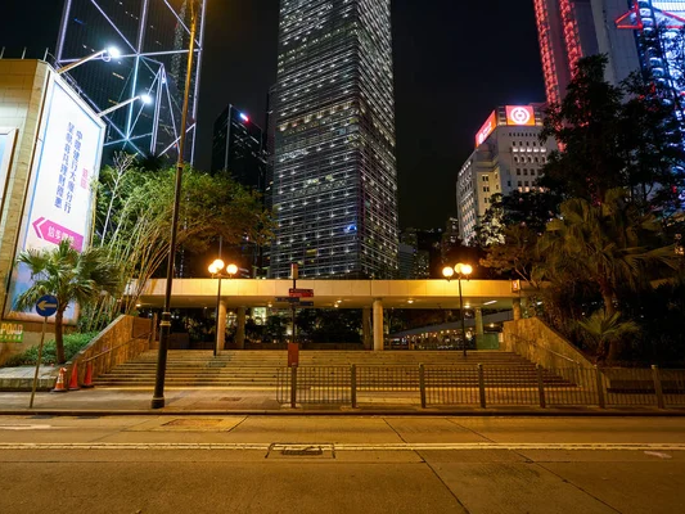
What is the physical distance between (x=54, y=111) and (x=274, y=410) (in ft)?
55.8

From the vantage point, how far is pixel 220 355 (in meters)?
21.4

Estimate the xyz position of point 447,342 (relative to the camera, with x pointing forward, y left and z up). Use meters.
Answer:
(77.69, -19.53, -15.91)

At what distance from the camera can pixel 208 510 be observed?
12.4 feet

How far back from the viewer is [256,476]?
15.8ft

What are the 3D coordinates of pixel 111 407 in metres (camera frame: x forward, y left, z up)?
(10.83, 6.17, -4.03)

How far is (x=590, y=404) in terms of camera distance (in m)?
12.5

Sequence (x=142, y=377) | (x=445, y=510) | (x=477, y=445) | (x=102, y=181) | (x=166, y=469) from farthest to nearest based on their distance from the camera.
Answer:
(x=102, y=181) > (x=142, y=377) > (x=477, y=445) > (x=166, y=469) > (x=445, y=510)

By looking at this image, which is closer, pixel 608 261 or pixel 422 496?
pixel 422 496

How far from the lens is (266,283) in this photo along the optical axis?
2652 centimetres

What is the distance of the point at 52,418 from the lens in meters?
9.66

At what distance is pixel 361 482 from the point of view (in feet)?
15.3

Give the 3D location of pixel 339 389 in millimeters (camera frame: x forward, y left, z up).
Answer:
(14433, 99, -4639)

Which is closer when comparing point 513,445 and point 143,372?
point 513,445

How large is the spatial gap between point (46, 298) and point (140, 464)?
8.39 meters

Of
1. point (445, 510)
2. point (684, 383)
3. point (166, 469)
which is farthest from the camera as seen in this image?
point (684, 383)

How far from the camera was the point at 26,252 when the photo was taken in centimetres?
1623

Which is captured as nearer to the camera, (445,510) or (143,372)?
(445,510)

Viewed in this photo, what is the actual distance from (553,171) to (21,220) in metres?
27.7

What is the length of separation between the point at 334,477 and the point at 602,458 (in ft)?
12.8

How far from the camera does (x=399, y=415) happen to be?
1047 cm

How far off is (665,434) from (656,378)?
14.7 feet

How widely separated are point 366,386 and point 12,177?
54.2ft
